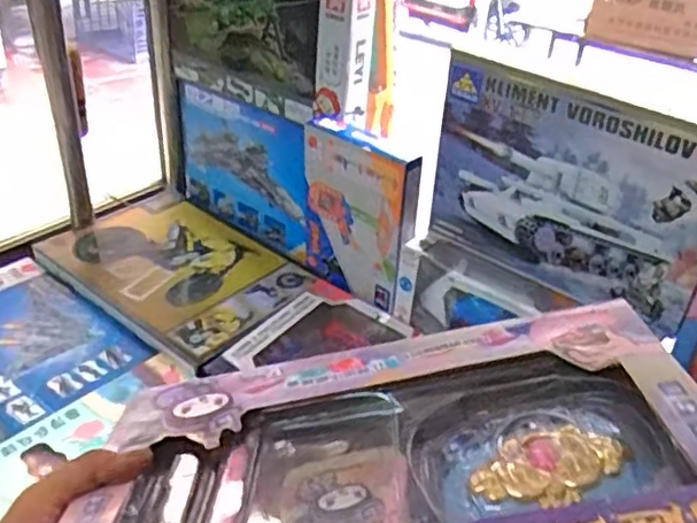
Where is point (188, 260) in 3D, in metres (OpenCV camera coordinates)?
(-0.321, -0.003, 1.423)

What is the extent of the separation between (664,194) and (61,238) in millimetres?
1133

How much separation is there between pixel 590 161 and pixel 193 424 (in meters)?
0.765

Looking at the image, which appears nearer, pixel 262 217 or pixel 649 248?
pixel 649 248

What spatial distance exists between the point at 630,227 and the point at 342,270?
0.551m

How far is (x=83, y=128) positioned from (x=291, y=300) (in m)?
0.578

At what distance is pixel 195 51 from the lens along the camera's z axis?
144.4 centimetres

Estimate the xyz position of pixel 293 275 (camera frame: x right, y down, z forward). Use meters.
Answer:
(-0.109, 0.027, 1.398)

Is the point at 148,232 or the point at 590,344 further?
the point at 148,232

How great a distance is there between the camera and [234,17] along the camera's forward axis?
1.356m

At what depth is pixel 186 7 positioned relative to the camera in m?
1.417

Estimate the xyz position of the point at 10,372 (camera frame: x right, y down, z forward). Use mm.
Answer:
(-561, 185, 1198)

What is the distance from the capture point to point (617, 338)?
0.407m

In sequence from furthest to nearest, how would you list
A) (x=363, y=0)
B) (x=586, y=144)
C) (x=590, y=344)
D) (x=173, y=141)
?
(x=173, y=141), (x=363, y=0), (x=586, y=144), (x=590, y=344)

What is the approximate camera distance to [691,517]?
0.272m

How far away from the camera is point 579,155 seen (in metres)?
1.008

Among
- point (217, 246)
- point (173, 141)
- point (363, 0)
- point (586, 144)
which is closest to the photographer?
point (586, 144)

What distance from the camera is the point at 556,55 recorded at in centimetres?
252.7

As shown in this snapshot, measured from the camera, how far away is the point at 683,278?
99.4cm

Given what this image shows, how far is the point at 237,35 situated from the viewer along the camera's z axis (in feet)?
4.464

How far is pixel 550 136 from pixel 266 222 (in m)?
0.707

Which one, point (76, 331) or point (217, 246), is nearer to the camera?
point (76, 331)

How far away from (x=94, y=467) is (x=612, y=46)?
2.450 metres
